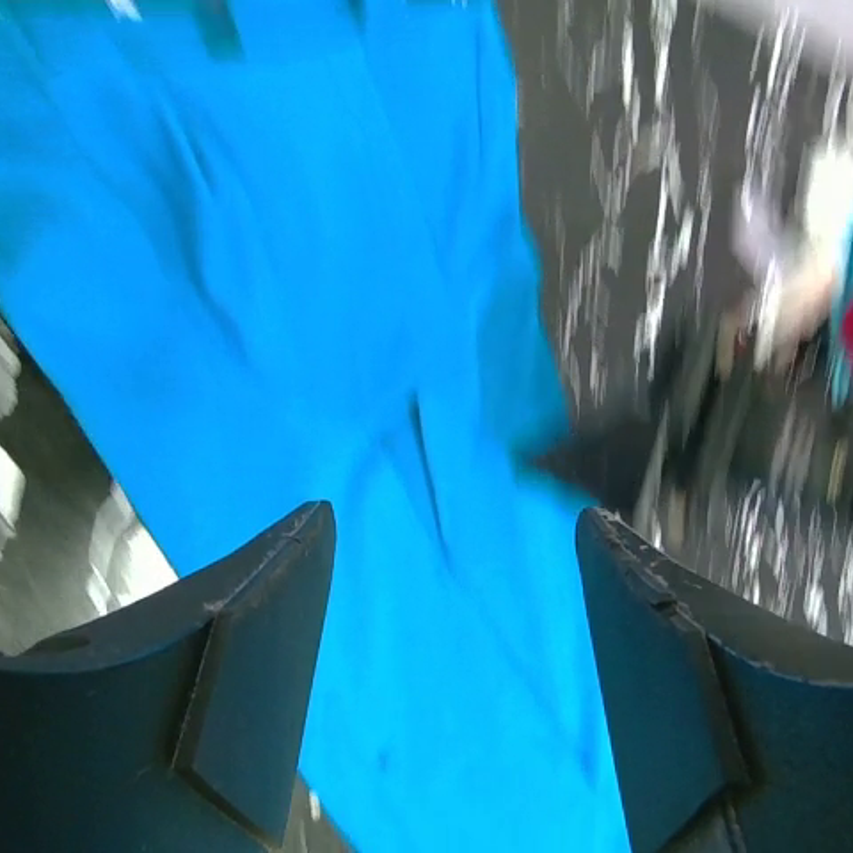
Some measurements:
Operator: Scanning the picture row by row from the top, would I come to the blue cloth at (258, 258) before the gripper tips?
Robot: yes
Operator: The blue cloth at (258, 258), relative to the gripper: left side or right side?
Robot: left
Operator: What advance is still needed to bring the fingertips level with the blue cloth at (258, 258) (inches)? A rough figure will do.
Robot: roughly 7 inches
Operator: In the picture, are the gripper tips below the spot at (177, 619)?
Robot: no
